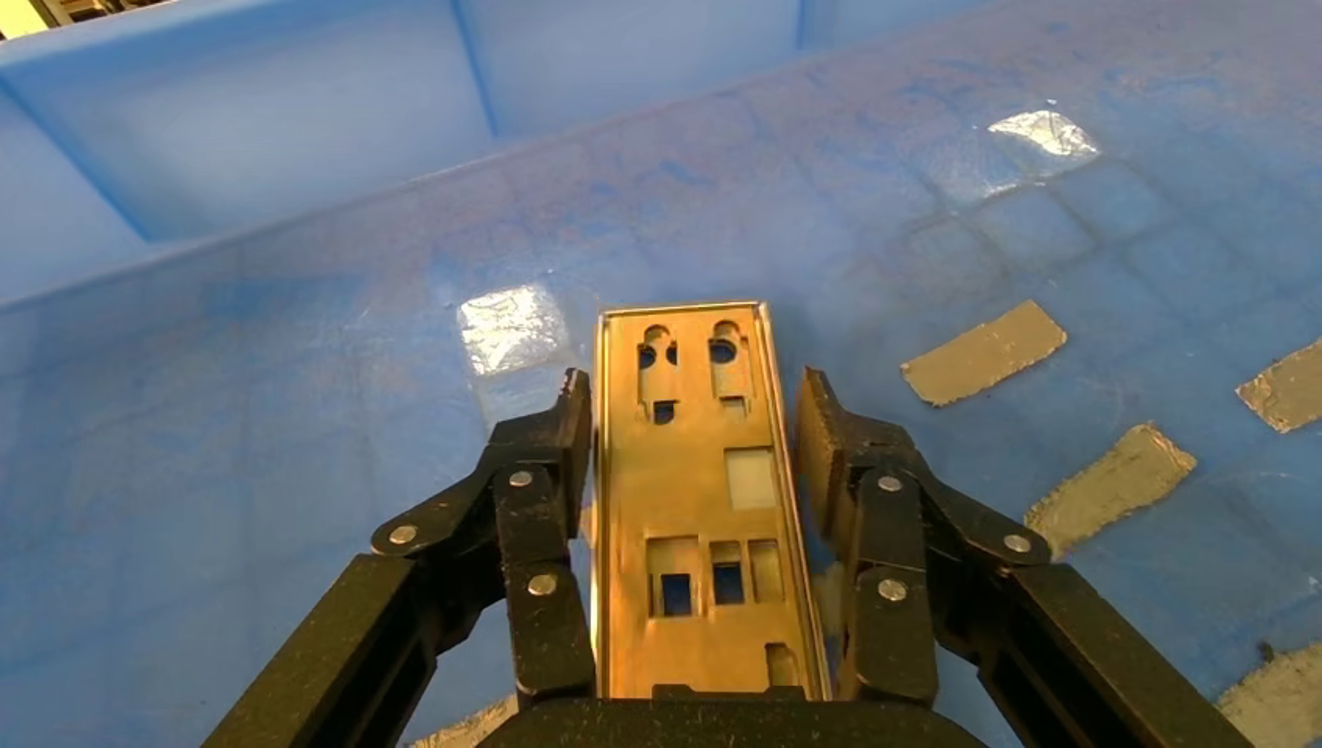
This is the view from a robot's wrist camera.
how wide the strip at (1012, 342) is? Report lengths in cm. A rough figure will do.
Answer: Approx. 2 cm
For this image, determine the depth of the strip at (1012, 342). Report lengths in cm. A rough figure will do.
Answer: Approx. 20 cm
